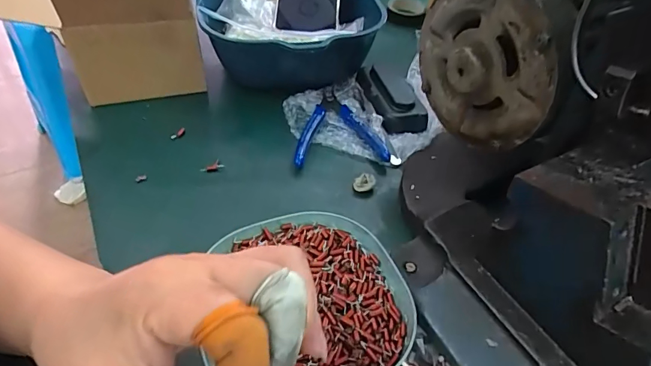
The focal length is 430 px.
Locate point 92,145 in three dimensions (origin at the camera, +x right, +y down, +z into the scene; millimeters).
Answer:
(-226, -36, 418)

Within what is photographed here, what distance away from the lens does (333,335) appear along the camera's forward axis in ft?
0.902

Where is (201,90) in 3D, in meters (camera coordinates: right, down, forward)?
(-0.138, -0.103, 0.478)

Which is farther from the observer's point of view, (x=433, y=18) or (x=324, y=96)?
(x=324, y=96)

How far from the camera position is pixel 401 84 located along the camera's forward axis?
467 millimetres

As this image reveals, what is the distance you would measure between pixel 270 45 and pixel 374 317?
276 mm

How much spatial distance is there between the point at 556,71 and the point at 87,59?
0.419 meters

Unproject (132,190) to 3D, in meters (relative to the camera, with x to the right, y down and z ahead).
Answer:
(-0.171, 0.006, 0.381)

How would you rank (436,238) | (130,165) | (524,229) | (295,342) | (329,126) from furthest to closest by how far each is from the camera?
(329,126), (130,165), (436,238), (524,229), (295,342)

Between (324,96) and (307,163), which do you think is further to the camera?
(324,96)

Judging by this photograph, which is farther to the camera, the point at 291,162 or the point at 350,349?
the point at 291,162

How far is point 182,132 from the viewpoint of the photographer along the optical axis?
1.407 ft

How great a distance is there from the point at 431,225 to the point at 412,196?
0.184ft

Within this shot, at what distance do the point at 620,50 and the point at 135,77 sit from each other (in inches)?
16.98

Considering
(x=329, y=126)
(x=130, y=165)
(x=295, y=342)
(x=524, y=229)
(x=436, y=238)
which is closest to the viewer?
(x=295, y=342)

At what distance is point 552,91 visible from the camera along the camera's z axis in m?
0.269

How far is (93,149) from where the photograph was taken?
415mm

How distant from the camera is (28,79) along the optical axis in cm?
122.2

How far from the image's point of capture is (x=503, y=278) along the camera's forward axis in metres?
0.276

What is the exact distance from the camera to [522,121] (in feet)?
0.969

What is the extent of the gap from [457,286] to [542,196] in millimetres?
88

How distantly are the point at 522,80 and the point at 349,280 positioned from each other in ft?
0.576

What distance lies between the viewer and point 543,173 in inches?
9.40
